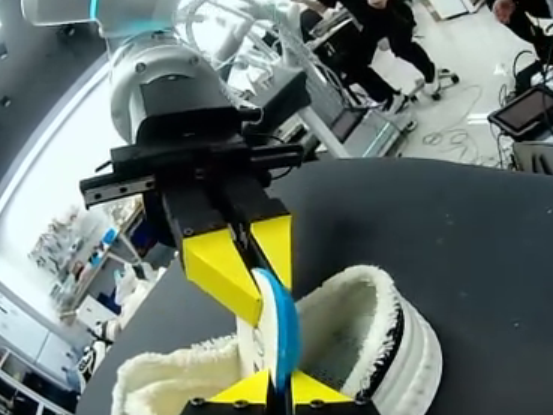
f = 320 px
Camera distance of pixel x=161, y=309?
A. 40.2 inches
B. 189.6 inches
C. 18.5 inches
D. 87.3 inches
C
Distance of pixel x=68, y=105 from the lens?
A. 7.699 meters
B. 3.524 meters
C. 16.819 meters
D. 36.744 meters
B
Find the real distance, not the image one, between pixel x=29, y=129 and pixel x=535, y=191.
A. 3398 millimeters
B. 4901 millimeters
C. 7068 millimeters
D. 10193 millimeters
B
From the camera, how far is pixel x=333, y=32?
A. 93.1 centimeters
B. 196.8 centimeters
B
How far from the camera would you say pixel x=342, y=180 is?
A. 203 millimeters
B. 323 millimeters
B
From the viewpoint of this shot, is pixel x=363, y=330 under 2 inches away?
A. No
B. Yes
A
